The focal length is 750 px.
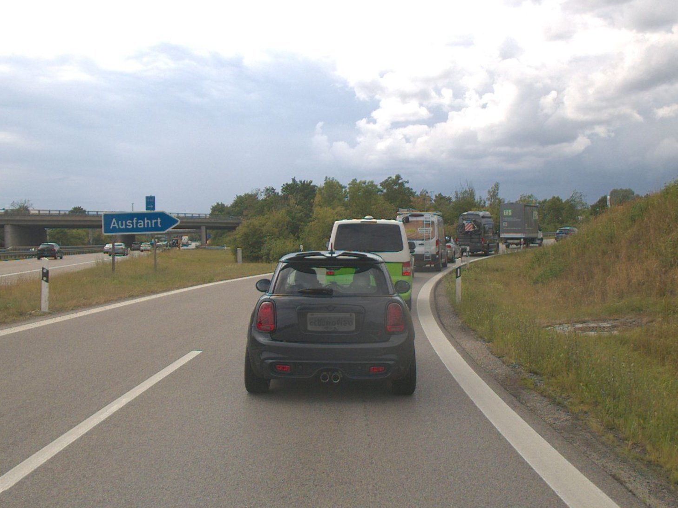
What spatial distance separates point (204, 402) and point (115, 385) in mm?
1370

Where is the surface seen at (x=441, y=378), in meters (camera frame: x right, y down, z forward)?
(1.15, 1.34, 8.51)

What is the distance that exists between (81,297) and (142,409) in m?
13.7

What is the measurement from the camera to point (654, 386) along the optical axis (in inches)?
281

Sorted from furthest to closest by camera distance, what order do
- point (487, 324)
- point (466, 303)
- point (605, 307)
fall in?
point (466, 303) → point (605, 307) → point (487, 324)

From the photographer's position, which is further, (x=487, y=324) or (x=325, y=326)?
(x=487, y=324)

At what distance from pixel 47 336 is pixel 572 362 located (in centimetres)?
789

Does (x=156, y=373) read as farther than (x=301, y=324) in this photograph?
Yes

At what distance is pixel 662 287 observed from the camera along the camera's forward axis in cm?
1501

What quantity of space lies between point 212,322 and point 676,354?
7.85 m

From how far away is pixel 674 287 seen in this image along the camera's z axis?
14.9m

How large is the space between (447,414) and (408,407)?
0.41 m

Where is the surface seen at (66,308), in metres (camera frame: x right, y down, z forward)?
(-5.87, 1.11, 16.13)

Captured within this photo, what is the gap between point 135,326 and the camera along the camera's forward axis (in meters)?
13.3

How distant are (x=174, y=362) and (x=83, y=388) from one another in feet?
6.11

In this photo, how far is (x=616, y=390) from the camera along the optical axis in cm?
699

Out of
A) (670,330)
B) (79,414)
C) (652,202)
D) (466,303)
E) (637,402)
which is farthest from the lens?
(652,202)

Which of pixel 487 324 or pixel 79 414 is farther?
pixel 487 324

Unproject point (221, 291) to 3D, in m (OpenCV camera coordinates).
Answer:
(-3.44, 1.04, 21.97)

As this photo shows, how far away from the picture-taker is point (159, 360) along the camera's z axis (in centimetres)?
978

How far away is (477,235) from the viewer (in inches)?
1999

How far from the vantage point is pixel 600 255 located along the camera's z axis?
76.1 feet

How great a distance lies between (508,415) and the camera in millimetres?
6806
